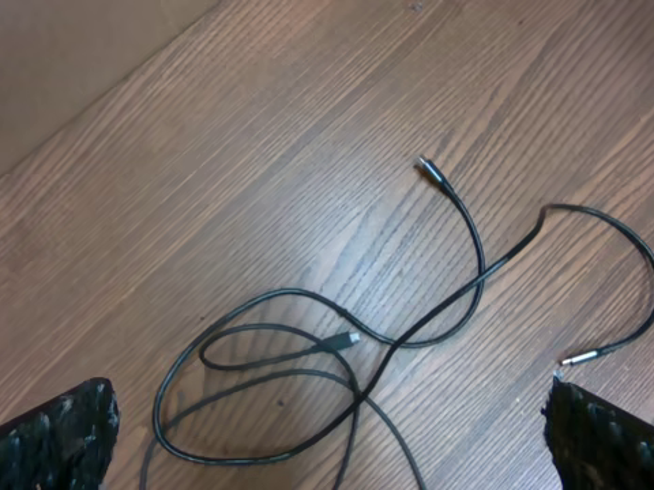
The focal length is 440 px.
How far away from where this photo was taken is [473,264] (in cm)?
38.8

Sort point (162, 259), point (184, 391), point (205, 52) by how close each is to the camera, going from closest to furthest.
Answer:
point (184, 391) < point (162, 259) < point (205, 52)

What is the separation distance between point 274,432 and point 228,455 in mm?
41

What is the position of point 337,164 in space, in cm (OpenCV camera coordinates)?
(0.9, -7.5, 40.9)

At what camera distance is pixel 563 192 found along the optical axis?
1.316 feet

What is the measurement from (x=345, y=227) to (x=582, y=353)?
230 millimetres

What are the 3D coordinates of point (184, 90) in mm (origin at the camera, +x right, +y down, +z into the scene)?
(-136, -148, 426)

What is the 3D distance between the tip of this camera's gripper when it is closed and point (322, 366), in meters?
0.284

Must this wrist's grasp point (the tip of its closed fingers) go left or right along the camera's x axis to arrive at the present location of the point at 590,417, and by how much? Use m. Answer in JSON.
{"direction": "right", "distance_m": 0.046}

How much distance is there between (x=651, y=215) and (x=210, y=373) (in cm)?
41.8

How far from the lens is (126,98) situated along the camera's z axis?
1.393 feet

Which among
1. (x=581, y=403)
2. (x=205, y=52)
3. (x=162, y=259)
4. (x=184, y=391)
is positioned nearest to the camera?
(x=581, y=403)

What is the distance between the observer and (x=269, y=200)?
0.402m

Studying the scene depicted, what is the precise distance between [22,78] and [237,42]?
0.614ft

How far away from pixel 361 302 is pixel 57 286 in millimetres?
264

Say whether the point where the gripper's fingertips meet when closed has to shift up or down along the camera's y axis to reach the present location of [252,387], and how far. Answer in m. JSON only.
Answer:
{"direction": "down", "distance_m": 0.084}

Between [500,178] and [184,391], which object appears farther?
[500,178]

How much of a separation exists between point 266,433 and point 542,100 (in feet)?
1.298

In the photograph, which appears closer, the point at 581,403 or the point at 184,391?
the point at 581,403

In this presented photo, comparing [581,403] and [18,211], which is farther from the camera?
[18,211]

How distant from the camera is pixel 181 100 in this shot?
0.424m

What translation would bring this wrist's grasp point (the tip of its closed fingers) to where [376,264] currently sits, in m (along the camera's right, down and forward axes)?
(0.043, -0.017, 0.293)

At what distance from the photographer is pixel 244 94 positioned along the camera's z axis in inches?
16.71

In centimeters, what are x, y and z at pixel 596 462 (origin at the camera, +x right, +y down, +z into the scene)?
(4.8, 3.9, 7.7)

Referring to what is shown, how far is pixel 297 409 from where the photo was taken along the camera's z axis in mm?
364

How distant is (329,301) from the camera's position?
0.380 m

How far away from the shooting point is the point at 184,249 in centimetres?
39.3
